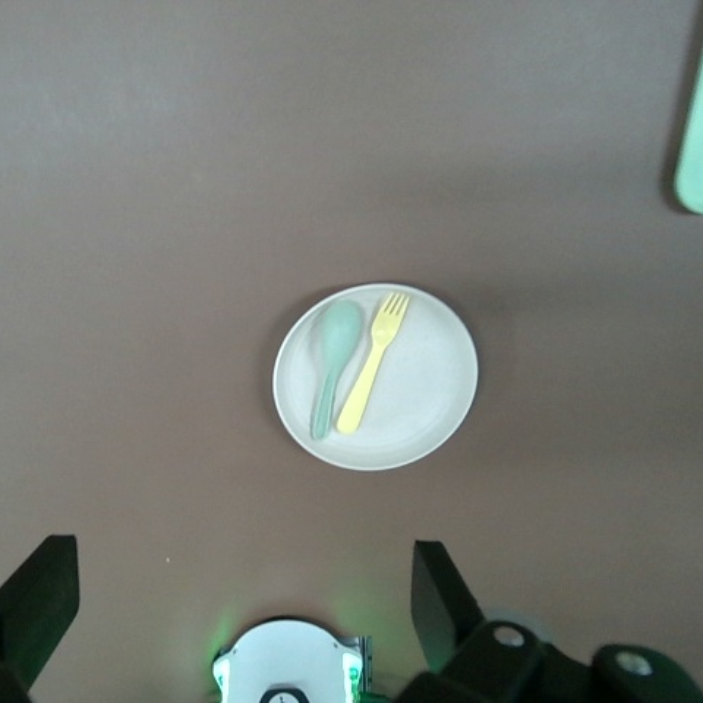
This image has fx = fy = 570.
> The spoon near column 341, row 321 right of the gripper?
Yes.
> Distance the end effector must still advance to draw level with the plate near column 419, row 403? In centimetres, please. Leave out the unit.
42.0
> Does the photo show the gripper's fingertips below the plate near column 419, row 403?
Yes.
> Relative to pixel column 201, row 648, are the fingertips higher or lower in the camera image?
Higher.
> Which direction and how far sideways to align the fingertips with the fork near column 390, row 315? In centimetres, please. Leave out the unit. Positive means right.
11.3
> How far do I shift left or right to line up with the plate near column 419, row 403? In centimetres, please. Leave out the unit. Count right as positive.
15.0
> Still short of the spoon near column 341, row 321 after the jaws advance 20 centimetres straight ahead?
Yes.
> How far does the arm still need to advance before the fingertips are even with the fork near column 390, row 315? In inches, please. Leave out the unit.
15.4
